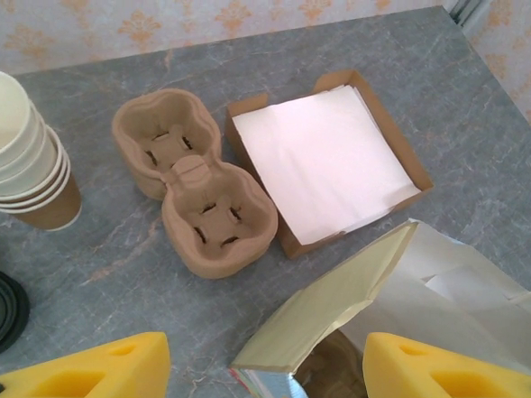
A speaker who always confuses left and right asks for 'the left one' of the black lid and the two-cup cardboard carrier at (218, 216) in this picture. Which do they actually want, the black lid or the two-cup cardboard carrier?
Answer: the two-cup cardboard carrier
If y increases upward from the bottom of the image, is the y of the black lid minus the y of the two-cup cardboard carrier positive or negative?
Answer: negative
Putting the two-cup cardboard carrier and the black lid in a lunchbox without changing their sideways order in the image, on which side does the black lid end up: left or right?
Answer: left
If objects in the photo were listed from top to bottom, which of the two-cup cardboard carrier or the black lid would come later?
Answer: the black lid
